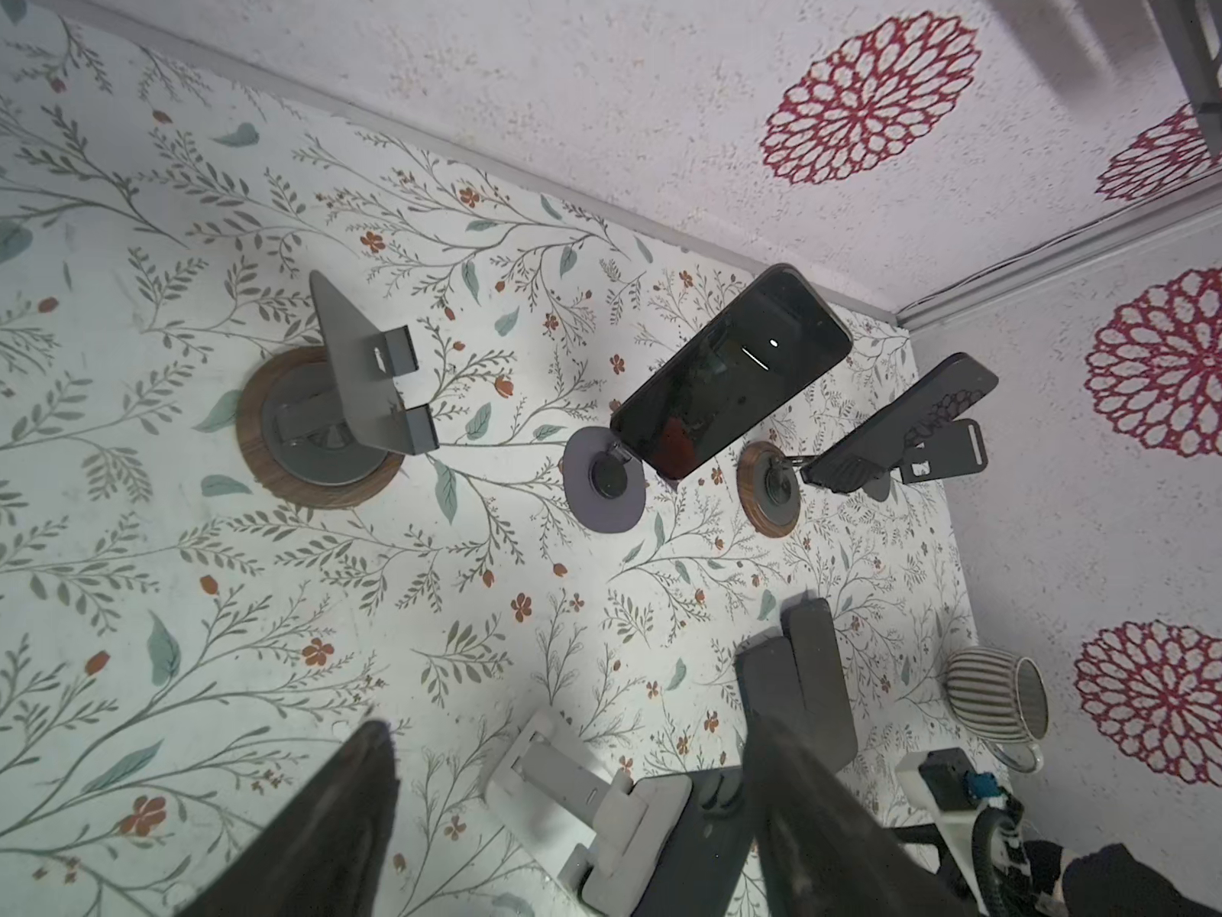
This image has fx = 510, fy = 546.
1. Tap the phone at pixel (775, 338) on its left side, camera view. Does the phone end up closer or farther, relative to the ribbed striped cup?
closer
2. Which way, left or right in the camera view, would the ribbed striped cup need to slide to close the horizontal gap with the phone?
left
3. Compared with the phone, does the ribbed striped cup need the focus ring turned more toward minimum focus?
no
4. If a lamp at the camera lit two equally pale objects, which would get less light, the ribbed striped cup or the phone?
the ribbed striped cup
